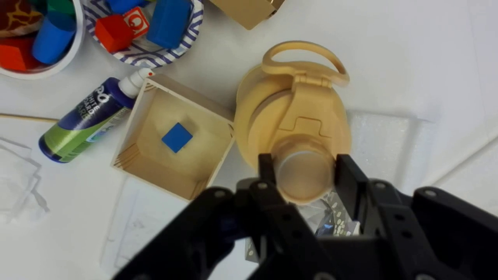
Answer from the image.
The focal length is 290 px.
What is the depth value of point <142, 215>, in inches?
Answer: 17.9 inches
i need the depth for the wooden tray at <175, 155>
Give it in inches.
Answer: 16.6 inches
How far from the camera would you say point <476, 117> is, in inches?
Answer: 16.2 inches
